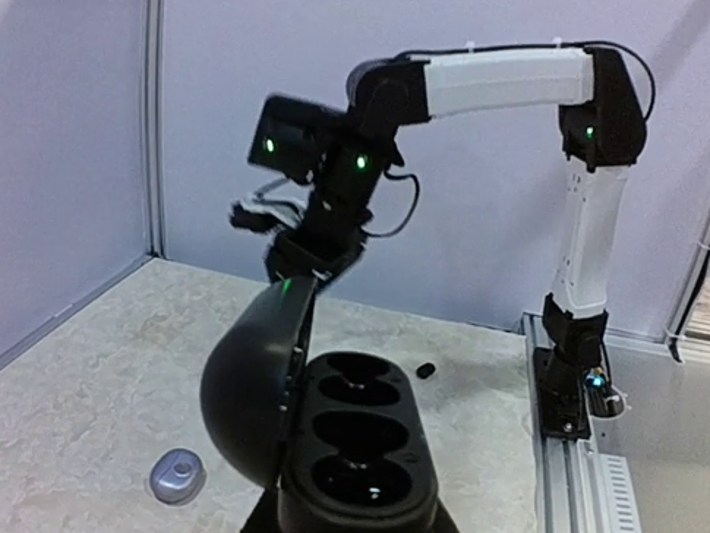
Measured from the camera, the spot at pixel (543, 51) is 16.9 in away.
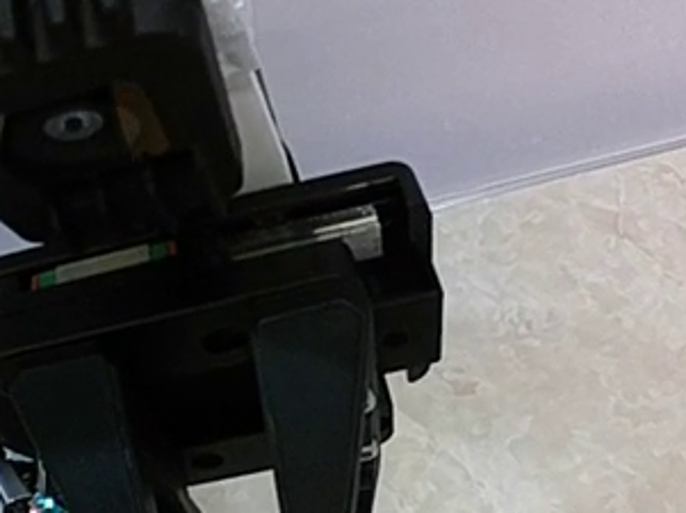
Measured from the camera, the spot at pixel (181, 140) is 3.7 in away.
